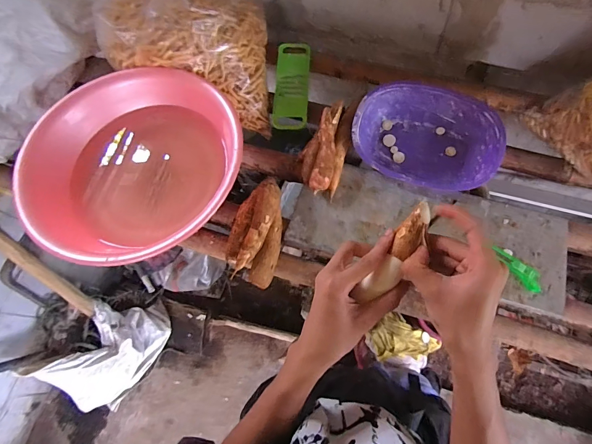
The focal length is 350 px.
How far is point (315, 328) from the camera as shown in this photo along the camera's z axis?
36.5cm

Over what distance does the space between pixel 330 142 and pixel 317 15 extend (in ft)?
1.419

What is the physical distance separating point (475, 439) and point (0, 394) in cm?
161.1

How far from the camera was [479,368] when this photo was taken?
314mm

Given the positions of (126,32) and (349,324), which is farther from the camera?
(126,32)

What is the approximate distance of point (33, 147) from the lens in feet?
2.318

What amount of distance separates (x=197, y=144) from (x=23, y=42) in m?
0.393

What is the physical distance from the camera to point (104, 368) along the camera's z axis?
1365 millimetres

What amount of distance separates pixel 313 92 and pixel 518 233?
75.9 centimetres

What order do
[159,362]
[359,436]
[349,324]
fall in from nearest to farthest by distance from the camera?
[349,324] → [359,436] → [159,362]

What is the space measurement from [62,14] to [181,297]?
1.141 m

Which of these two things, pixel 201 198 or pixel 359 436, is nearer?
pixel 359 436

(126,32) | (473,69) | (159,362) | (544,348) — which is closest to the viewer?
(544,348)

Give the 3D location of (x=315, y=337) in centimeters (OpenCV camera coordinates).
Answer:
(2.1, 12.0, 36.1)

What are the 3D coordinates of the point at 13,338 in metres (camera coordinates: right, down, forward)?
(-0.986, 0.410, 1.334)

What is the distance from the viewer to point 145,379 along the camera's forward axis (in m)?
1.516

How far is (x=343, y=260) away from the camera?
376mm

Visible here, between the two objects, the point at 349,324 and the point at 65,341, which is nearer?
the point at 349,324

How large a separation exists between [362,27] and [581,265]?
4.351 ft

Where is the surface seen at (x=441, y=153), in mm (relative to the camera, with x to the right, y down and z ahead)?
(330, -155, 757)

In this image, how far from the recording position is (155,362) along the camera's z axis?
1.519 m

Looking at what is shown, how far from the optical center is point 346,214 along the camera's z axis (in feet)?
2.316

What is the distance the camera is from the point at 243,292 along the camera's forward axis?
1.641 m
